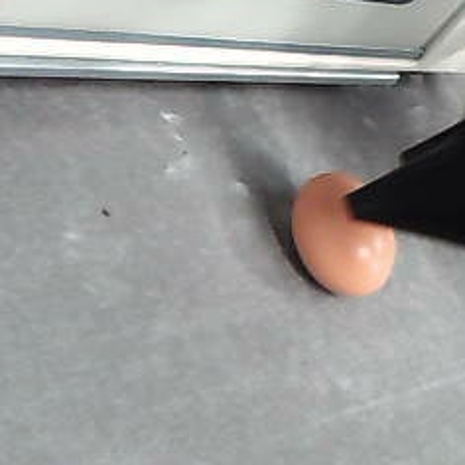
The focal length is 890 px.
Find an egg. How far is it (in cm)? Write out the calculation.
Pixel: (345, 253)
Edge pixels: (307, 184), (375, 290)
Size in the image = sqrt((375 - 307)**2 + (290 - 184)**2) = 126 px
Physical size ~ 5.7 cm
Depth = focal length * physical size / size in the image = 890 * 5.7 / 126 = 40.3 cm
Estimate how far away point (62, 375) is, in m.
0.320
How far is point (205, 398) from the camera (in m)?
0.349
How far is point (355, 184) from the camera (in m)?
0.413
